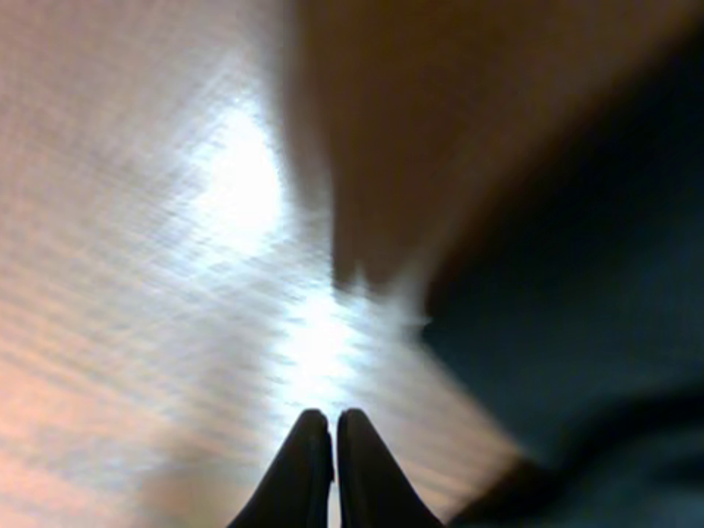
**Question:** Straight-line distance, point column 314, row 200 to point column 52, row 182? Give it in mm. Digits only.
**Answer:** 55

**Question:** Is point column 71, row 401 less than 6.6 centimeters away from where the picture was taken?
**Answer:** No.

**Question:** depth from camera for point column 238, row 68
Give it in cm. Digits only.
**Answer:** 8.2

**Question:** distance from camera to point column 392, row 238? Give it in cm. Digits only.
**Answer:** 9.9

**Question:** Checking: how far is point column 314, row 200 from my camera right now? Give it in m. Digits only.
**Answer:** 0.095

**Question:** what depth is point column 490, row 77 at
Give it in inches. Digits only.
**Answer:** 3.2

